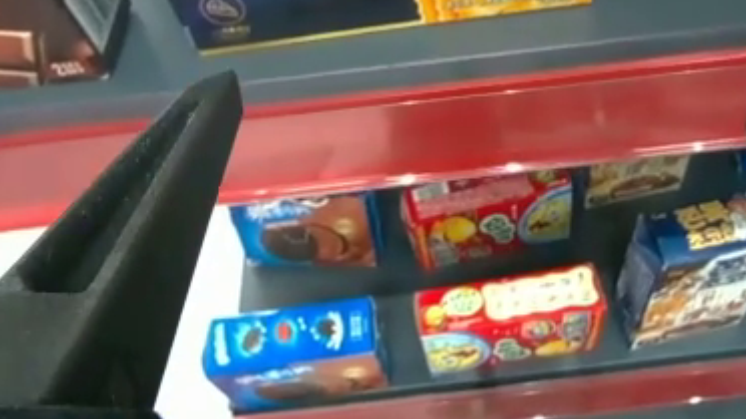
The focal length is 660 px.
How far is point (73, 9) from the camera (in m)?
0.226
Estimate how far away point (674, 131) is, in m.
0.252
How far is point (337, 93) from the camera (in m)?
0.239
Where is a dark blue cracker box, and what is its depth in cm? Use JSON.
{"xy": [289, 357], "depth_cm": 49.1}
